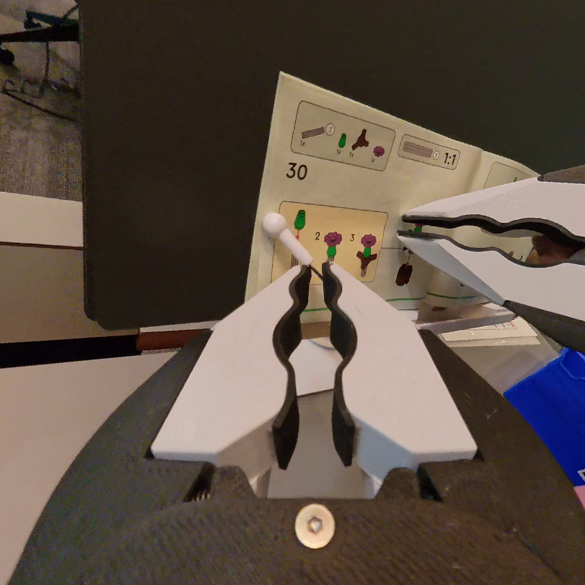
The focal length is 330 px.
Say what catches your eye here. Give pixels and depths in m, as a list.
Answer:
- dark panel (353, 8): 0.121 m
- table (9, 439): 0.215 m
- instruction booklet (336, 176): 0.150 m

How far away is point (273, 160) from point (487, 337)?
52.2 centimetres

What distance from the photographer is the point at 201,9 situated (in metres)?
0.10

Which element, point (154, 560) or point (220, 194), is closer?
point (154, 560)

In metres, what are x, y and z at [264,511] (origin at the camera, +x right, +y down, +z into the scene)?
(-0.004, 0.034, 0.052)

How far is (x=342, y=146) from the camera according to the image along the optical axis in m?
0.14

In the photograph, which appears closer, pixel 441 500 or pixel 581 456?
pixel 441 500

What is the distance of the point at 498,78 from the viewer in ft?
0.55

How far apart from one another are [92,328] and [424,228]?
0.26 m

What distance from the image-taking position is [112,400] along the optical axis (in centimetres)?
25.0

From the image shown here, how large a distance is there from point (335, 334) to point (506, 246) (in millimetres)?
193

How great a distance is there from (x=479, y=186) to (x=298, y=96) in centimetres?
13.5

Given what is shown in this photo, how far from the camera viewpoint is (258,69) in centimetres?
11.8

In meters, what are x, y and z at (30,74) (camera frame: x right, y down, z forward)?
(-1.132, -0.953, 1.593)

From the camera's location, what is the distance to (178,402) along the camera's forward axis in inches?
2.98

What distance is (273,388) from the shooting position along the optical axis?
0.08 m

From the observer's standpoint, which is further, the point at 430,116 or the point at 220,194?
the point at 430,116

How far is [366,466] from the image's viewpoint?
0.07 metres
